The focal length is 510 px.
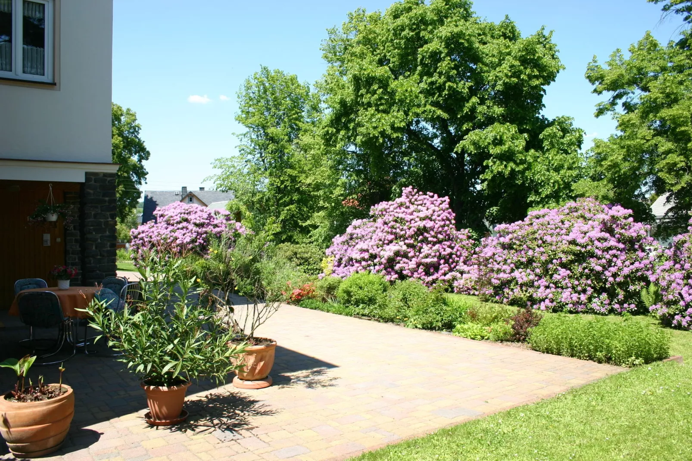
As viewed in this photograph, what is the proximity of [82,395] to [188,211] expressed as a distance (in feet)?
45.1

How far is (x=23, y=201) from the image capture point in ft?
39.1

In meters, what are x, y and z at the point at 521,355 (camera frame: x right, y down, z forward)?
(2.83, 2.02, 8.28)

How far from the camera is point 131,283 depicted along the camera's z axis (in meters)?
8.77

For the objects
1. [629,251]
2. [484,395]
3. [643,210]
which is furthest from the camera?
[643,210]

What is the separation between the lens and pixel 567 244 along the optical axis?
1164 cm

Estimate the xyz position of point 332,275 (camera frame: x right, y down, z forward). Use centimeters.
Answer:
(-42, 141, 1588)

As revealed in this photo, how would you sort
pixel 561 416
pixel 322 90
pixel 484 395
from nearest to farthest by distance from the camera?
1. pixel 561 416
2. pixel 484 395
3. pixel 322 90

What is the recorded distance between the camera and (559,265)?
462 inches

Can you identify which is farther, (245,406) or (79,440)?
(245,406)

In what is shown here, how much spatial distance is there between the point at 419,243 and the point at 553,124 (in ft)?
21.9

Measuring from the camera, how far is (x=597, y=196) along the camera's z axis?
13570mm

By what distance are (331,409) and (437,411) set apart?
1136 millimetres

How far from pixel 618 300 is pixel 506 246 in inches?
110

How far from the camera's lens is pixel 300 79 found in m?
29.1

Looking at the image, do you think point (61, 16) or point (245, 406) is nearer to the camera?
point (245, 406)

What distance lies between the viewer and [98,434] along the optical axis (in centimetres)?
471

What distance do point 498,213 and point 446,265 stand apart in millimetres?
4084

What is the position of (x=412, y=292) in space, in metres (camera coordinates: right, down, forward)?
(1.52, 1.43, 11.73)

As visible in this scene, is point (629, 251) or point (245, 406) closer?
point (245, 406)

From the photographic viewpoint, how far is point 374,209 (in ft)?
53.3

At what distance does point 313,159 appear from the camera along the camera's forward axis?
74.4 ft

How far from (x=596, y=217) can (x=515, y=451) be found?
29.3ft
